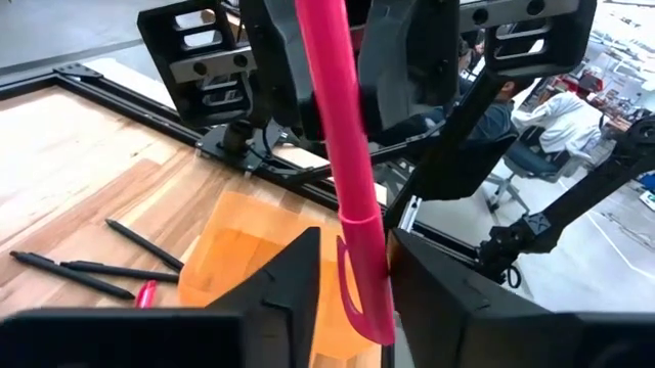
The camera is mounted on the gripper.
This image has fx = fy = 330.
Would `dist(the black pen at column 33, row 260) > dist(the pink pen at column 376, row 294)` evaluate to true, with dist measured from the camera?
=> yes
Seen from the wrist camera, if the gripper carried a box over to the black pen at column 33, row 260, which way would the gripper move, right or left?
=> left
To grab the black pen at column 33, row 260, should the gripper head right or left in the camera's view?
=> left
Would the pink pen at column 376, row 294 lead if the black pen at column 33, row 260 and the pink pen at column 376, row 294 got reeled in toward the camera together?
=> yes
